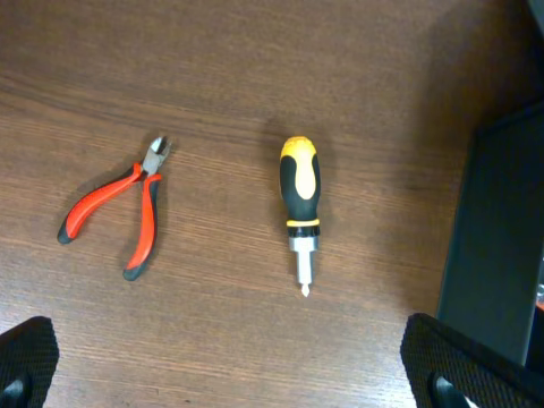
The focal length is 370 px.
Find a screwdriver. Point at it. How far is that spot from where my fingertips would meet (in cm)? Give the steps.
Where the fingertips would meet: at (228, 335), depth ≈ 9.5 cm
Screwdriver: at (300, 186), depth ≈ 26.6 cm
Ahead = object depth − fingertip depth = 26.6 − 9.5 = 17.1 cm
Right of the fingertips ≈ 5.0 cm
Down from the fingertips ≈ -4.7 cm
Distance = √(ahead² + right² + down²) = √(17.1² + 5.0² + (-4.7)²) = 18.4 cm
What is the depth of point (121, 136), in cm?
29.2
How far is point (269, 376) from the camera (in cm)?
28.3
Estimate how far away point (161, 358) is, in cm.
28.0
